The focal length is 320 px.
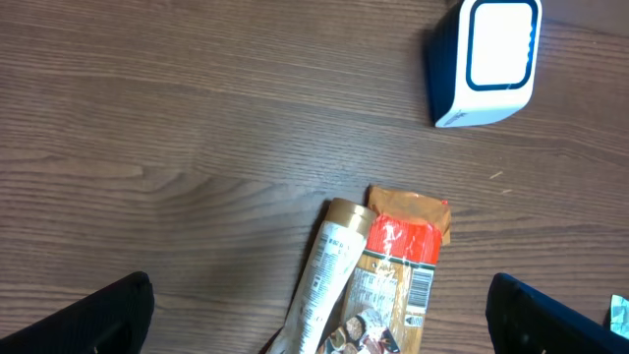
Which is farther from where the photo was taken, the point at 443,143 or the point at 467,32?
the point at 443,143

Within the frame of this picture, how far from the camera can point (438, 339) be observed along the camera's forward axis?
35.4 cm

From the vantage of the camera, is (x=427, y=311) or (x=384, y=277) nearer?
(x=384, y=277)

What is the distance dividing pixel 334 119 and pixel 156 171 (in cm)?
19.5

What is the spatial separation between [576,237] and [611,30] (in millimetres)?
284

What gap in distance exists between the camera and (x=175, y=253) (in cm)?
31.9

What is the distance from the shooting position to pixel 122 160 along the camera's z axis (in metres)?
0.319

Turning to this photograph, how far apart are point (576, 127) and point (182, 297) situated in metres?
0.511

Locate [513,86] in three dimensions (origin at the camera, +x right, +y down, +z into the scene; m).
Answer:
(0.199, -0.093, 0.318)

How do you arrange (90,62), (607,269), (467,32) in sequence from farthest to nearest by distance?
1. (607,269)
2. (90,62)
3. (467,32)

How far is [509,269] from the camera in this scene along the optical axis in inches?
14.74

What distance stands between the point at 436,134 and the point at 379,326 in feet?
0.728

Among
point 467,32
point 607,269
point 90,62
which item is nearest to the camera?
point 467,32

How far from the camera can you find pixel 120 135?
0.321 metres

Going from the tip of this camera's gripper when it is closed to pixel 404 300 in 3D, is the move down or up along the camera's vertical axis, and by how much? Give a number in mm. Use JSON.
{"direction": "down", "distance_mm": 88}

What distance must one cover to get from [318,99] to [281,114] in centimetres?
4.5

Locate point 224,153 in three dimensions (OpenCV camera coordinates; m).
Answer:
(-0.096, -0.026, 0.335)

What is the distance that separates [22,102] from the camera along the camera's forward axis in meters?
0.309

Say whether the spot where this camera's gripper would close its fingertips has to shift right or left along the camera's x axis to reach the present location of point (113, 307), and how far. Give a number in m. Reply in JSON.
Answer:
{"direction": "left", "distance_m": 0.048}

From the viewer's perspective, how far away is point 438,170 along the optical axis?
1.217ft

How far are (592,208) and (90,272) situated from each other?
0.577 m

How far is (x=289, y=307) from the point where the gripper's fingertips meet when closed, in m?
0.260

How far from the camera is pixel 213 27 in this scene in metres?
0.345

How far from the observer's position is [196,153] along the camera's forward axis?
331 mm

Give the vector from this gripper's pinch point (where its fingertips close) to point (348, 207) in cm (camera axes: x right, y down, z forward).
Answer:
(3.2, -0.5, 21.7)

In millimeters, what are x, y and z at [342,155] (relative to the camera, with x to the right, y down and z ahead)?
(29, -25, 354)

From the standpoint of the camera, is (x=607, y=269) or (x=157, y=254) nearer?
(x=157, y=254)
